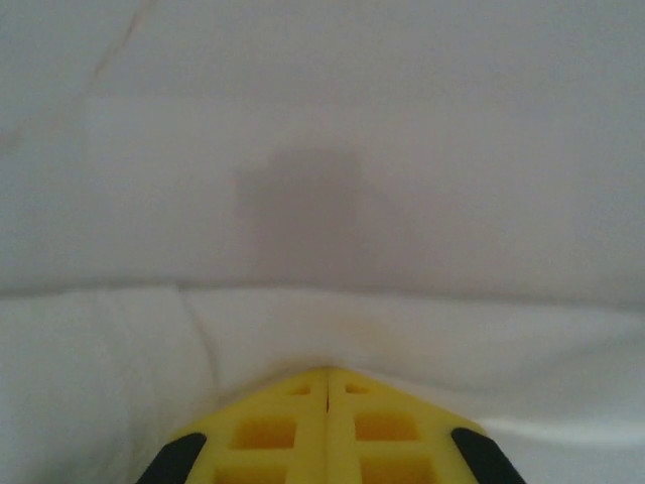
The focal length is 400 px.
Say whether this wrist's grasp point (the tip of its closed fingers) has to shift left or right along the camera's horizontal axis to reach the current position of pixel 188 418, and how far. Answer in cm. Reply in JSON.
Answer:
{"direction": "left", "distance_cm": 3.3}

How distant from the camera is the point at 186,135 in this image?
0.281 feet

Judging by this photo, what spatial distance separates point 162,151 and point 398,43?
57 millimetres

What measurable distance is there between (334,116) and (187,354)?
0.206ft

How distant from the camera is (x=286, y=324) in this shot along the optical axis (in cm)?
9.2

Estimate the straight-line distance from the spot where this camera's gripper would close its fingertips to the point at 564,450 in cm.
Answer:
6.2

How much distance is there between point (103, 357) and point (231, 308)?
0.031 meters

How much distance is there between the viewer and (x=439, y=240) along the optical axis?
9.2 centimetres

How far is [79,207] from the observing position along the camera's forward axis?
3.39 inches

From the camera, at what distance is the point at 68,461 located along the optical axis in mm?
91

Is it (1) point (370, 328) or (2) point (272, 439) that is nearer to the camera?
(2) point (272, 439)

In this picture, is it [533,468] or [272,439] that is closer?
[272,439]

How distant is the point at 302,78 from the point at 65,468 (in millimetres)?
104

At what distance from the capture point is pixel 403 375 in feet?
0.313

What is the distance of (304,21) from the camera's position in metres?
0.085

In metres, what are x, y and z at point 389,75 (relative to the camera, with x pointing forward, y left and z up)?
(0.087, -0.015, 0.037)

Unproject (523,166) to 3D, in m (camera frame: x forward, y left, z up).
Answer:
(0.091, -0.046, 0.017)

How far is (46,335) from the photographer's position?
89mm

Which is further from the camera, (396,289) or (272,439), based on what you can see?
(396,289)

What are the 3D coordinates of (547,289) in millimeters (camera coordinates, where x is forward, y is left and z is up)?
(95, -54, -12)

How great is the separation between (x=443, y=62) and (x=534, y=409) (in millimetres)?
86

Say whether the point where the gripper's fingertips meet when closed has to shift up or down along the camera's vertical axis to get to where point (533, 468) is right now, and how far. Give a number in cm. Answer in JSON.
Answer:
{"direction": "down", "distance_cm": 2.2}

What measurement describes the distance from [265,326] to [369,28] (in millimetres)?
70

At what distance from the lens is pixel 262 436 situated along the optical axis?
0.236ft

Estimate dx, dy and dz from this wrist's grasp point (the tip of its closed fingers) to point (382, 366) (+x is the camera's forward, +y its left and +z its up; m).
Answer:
(0.001, -0.013, 0.005)
